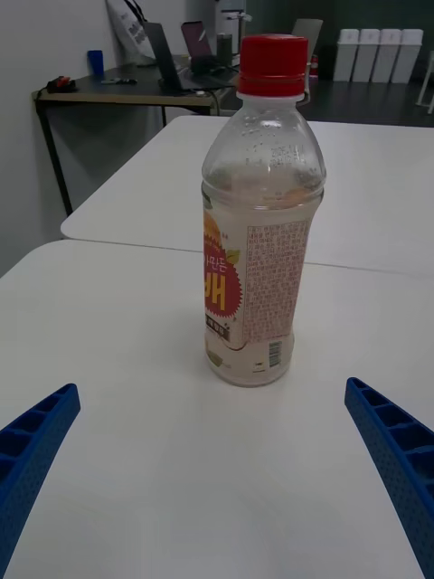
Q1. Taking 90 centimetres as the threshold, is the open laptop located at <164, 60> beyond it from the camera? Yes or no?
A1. Yes

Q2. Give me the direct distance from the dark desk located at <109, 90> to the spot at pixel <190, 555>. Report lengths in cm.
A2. 176.3 centimetres

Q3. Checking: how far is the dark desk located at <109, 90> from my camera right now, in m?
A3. 1.549 metres

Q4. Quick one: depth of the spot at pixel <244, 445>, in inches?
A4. 8.9 inches

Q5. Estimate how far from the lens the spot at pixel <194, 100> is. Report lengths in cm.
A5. 142.5 centimetres

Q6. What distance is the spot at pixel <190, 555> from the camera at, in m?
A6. 0.181 metres

